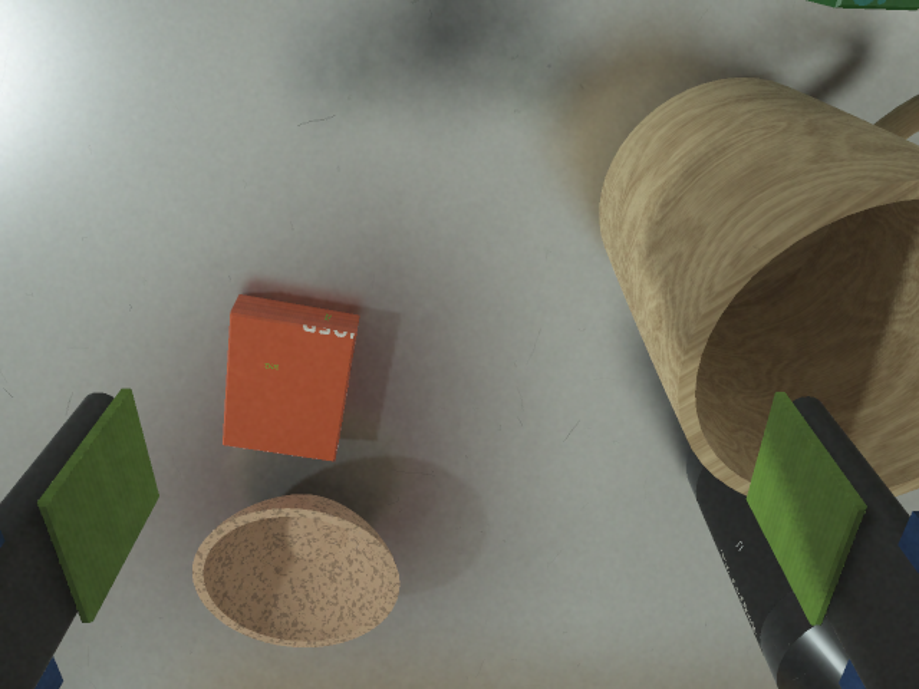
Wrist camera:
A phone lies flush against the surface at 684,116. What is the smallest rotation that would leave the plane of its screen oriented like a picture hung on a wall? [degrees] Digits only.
2

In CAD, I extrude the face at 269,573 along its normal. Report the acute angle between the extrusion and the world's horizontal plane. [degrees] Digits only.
41

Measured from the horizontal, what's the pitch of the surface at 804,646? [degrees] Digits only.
56

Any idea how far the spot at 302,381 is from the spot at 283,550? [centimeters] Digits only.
11

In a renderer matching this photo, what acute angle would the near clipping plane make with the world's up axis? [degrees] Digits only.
58

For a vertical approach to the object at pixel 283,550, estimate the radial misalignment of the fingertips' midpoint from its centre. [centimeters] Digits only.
18

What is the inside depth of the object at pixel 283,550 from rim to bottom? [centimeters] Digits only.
3

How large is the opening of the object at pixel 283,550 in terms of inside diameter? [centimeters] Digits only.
8

